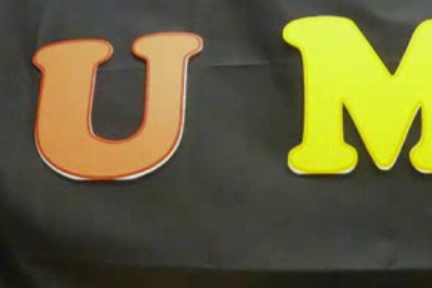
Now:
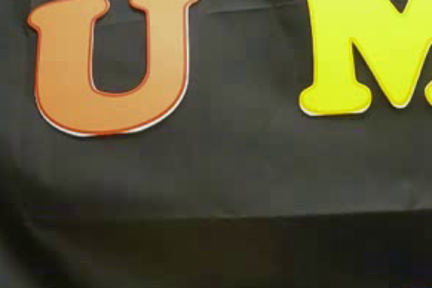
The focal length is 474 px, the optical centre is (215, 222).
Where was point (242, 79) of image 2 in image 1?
[234, 134]
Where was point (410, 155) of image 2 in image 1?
[391, 215]
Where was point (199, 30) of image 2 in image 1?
[197, 82]
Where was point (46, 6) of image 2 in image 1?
[52, 47]
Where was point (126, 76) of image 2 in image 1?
[124, 123]
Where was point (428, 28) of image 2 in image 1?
[417, 91]
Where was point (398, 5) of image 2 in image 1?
[390, 66]
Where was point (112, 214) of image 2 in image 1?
[100, 256]
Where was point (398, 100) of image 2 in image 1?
[383, 162]
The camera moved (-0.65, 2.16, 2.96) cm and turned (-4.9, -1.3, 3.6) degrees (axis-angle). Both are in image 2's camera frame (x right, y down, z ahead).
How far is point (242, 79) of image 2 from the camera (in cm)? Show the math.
Match in image 1: (234, 134)
Lens distortion: too large to triangulate
Depth by eye ≈ 67.2 cm
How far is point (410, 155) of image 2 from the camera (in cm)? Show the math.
Match in image 1: (391, 215)
Lens distortion: too large to triangulate
Depth by eye ≈ 64.0 cm
